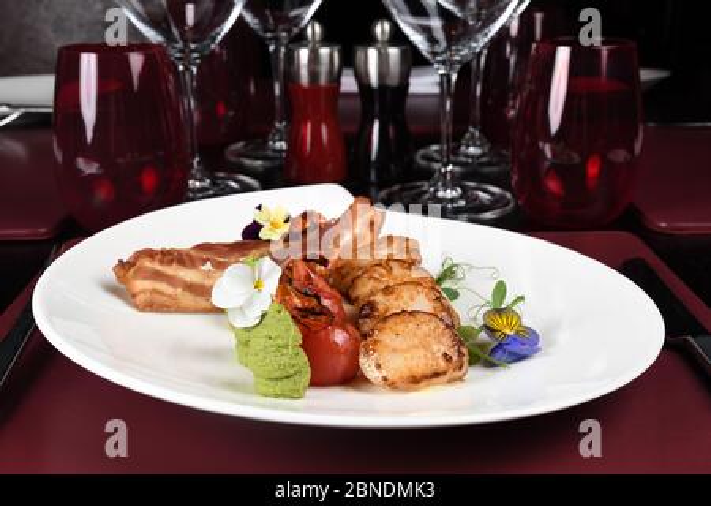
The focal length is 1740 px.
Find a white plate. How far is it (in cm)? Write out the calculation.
Position in the image: (214, 380)
Opposite edges: (33, 309), (659, 337)
Apparent size = sqrt((659 - 33)^2 + (337 - 309)^2) = 627 px
Actual size ≈ 29.9 cm
Distance from the camera = focal length * actual size / apparent size = 1740 * 29.9 / 627 = 83.0 cm
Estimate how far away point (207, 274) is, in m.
0.884
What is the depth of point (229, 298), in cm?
80.4
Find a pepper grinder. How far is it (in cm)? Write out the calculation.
Position in the image: (383, 109)
Opposite edges: (379, 185), (384, 19)
Apparent size = sqrt((384 - 379)^2 + (185 - 19)^2) = 166 px
Actual size ≈ 11.7 cm
Distance from the camera = focal length * actual size / apparent size = 1740 * 11.7 / 166 = 122.6 cm
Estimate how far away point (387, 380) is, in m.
0.782
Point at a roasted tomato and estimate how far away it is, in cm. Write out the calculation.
Position in the image: (319, 324)
Opposite edges: (293, 261), (346, 381)
Apparent size = sqrt((346 - 293)^2 + (381 - 261)^2) = 131 px
Actual size ≈ 6.1 cm
Distance from the camera = focal length * actual size / apparent size = 1740 * 6.1 / 131 = 81.0 cm
